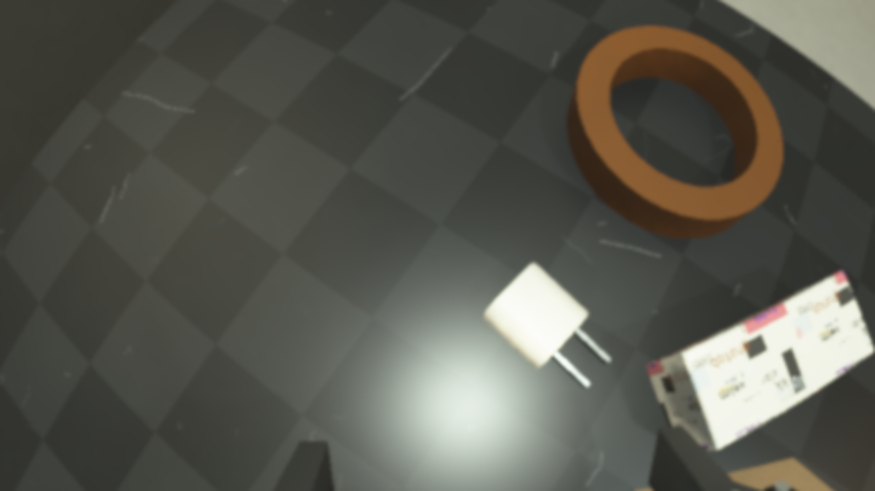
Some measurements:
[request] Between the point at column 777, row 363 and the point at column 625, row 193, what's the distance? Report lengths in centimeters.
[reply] 9.3 cm
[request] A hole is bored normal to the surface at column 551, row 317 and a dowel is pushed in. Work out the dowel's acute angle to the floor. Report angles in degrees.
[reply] 90°
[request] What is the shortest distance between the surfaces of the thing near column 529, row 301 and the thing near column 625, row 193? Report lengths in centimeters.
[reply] 4.8 cm
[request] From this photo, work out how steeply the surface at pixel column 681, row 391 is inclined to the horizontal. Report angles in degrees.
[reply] 90°
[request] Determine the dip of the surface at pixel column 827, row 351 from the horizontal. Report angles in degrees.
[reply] 0°
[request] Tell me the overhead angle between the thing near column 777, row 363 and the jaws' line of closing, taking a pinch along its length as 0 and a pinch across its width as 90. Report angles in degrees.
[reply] 18°
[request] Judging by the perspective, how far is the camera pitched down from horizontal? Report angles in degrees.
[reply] 70°
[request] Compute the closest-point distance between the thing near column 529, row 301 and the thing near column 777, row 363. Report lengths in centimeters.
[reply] 1.9 cm
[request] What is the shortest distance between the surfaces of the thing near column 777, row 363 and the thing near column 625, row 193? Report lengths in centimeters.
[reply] 4.1 cm
